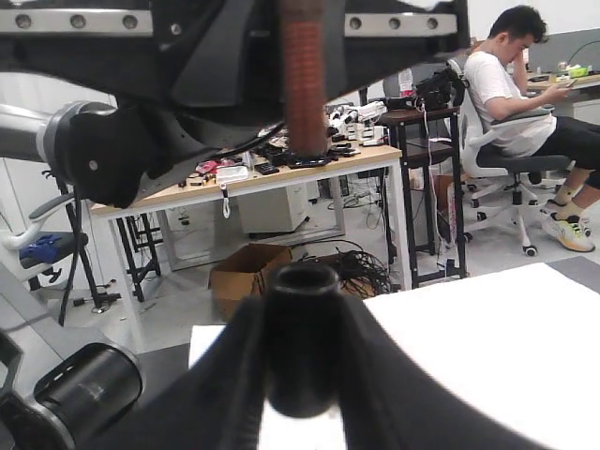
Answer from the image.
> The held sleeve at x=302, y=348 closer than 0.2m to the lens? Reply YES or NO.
YES
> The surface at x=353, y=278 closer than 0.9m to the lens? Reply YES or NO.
NO
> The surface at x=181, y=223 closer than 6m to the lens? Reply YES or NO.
YES
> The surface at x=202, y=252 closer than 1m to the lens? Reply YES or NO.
NO
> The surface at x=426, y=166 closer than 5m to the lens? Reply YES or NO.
YES
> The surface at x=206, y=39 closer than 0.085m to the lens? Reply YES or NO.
NO
